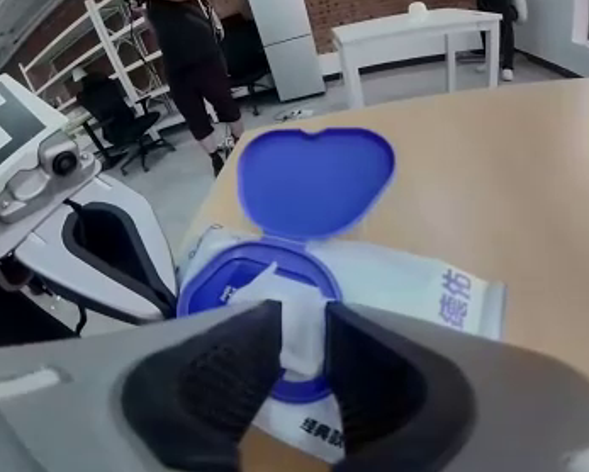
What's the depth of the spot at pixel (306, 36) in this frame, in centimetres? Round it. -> Along the camera's viewing axis, the spot at pixel (306, 36) is 205 cm out.
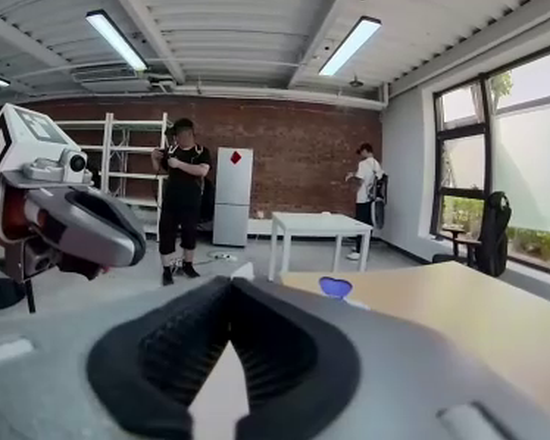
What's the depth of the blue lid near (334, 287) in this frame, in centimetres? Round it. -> Along the camera's viewing axis, the blue lid near (334, 287) is 78 cm out.
